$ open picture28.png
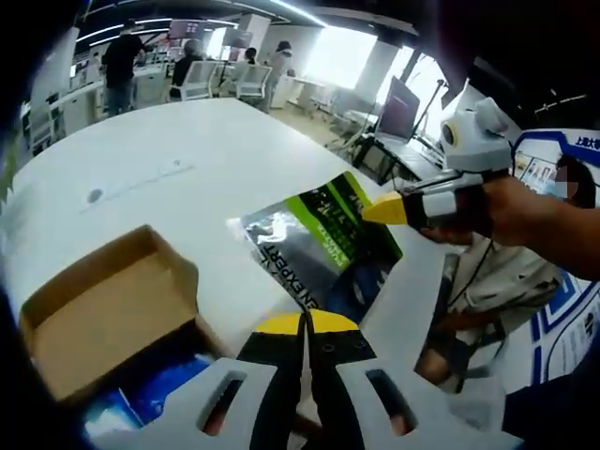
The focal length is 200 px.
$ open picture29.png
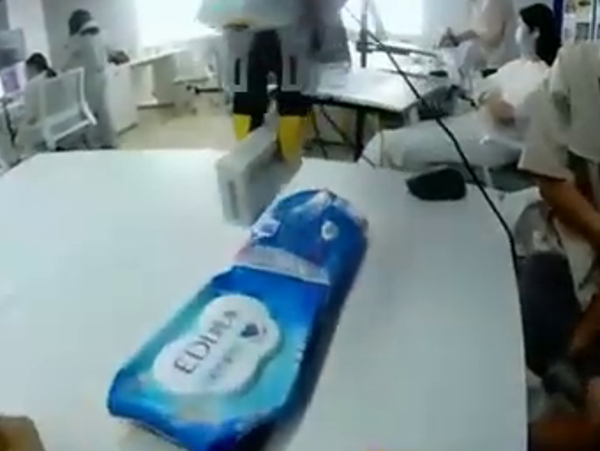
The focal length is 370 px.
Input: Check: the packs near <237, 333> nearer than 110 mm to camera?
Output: No
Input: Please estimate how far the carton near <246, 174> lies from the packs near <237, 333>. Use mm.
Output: 125 mm
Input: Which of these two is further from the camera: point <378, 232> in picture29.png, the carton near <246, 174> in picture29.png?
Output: Point <378, 232> in picture29.png
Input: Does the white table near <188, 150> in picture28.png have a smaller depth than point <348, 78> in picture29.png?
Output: Yes
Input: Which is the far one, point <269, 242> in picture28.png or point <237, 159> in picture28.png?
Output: Point <237, 159> in picture28.png
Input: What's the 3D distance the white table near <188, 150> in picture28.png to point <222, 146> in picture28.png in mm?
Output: 98 mm
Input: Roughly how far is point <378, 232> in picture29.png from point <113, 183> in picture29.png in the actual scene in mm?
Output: 481 mm
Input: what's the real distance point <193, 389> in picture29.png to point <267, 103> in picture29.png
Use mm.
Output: 267 mm
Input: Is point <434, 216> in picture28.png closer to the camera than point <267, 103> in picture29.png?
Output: Yes
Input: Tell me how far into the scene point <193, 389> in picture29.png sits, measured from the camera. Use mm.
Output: 225 mm
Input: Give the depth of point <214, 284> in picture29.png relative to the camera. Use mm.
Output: 328 mm
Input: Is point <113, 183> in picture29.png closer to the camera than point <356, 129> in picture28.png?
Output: Yes
